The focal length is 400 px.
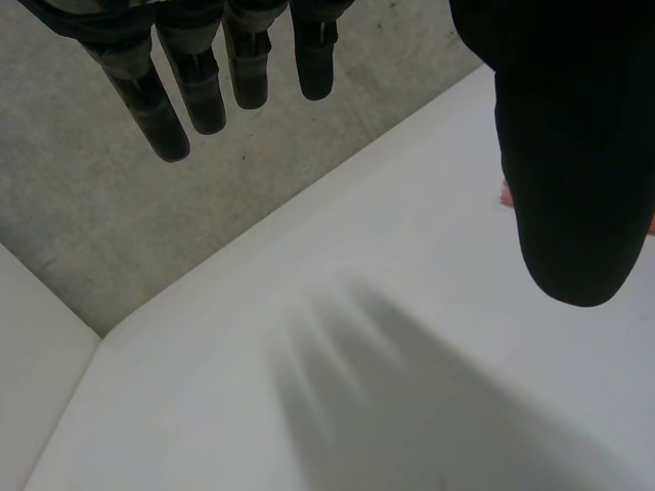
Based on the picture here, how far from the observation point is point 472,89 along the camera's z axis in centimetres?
61.5

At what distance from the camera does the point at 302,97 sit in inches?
25.65

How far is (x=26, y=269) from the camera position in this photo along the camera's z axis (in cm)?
58.5

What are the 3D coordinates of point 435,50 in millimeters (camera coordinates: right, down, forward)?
(186, -346, 695)

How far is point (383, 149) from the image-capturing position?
24.21 inches

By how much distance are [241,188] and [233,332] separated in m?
0.34

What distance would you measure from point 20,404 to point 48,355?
0.310 feet

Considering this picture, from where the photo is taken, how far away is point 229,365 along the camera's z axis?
0.34 meters

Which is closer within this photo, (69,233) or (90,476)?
(90,476)

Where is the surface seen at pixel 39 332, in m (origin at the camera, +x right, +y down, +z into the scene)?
(-0.375, 0.109, 0.517)

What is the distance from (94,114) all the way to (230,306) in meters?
0.37

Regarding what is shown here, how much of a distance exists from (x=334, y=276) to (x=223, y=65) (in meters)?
0.42

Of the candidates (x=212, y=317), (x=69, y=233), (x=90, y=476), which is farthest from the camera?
(x=69, y=233)

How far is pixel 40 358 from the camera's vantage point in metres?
0.48

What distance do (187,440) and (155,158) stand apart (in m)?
0.47

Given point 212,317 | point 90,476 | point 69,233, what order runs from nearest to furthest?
point 90,476 → point 212,317 → point 69,233

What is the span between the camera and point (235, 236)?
67.4 cm

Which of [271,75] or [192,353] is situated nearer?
[192,353]

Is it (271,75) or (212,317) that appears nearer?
(212,317)

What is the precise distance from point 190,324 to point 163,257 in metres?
0.23

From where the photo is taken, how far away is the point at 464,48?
27.93 inches

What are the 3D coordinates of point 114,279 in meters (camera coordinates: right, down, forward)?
(-0.343, 0.049, 0.639)

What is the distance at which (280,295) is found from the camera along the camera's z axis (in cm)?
39.5
